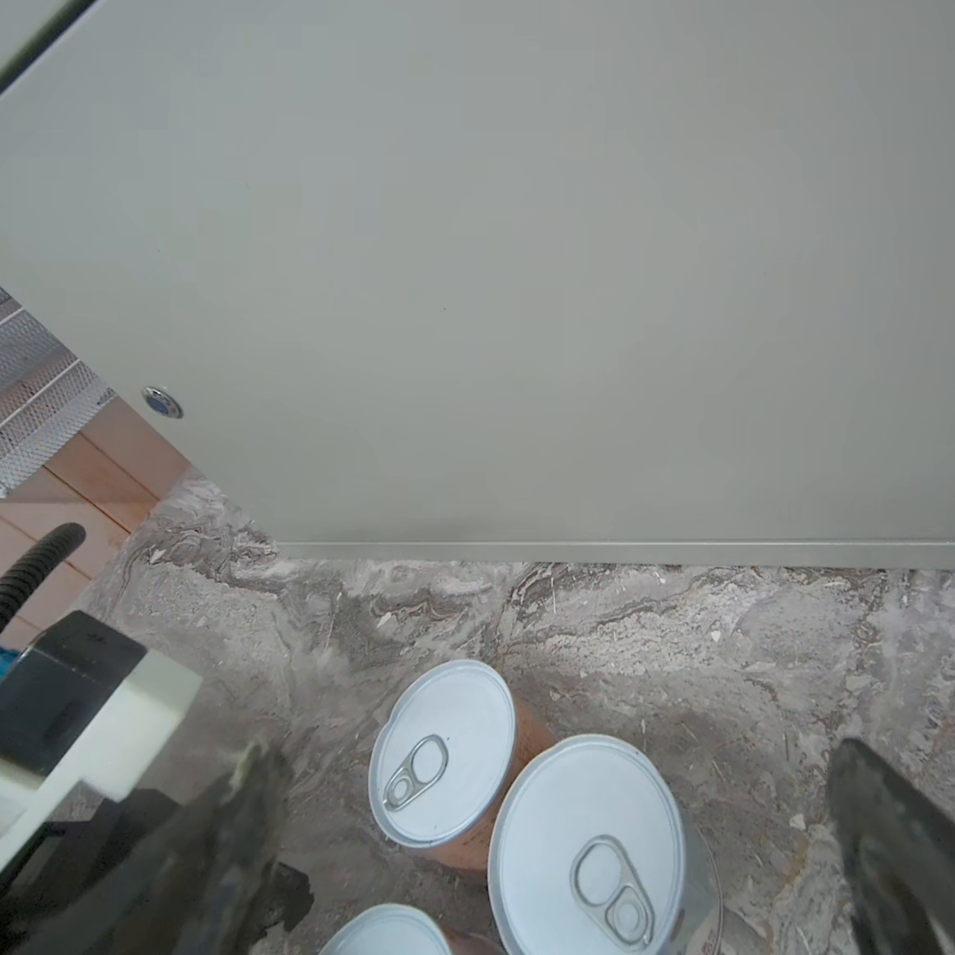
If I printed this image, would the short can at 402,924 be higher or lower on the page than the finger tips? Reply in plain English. The short can at 402,924 is lower in the image.
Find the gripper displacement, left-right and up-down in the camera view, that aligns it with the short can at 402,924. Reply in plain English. The alignment correction needed for the short can at 402,924 in the gripper's frame is 54 mm left and 151 mm down.
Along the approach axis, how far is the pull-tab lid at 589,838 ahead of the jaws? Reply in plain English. The along-axis distance from the fingertips to the pull-tab lid at 589,838 works out to 58 mm.
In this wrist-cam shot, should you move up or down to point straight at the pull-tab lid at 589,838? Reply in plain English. In this camera frame, the fingers aim at the pull-tab lid at 589,838 once they move down.
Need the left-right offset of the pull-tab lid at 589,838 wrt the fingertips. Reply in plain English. The side offset from the fingertips to the pull-tab lid at 589,838 works out to 15 mm right.
